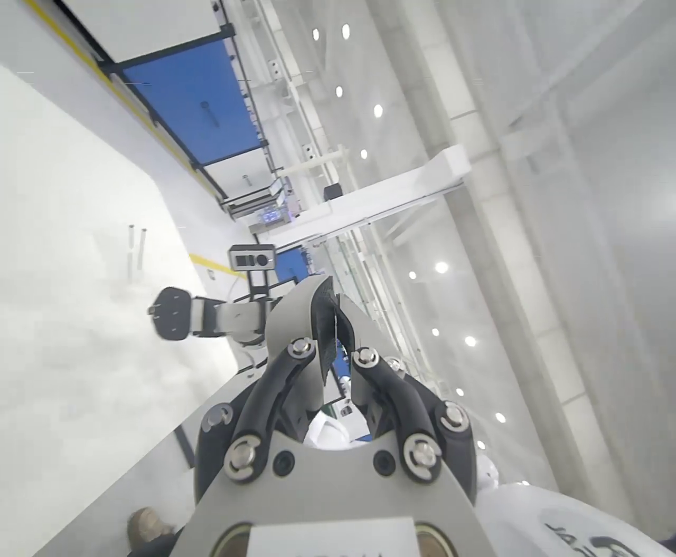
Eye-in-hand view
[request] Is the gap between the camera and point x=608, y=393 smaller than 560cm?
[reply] yes
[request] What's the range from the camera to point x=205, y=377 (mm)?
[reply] 487mm
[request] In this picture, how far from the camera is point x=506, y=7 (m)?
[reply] 2.26m
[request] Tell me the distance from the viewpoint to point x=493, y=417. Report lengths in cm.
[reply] 377cm
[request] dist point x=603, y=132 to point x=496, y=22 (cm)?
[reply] 154cm
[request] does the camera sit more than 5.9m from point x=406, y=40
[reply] no
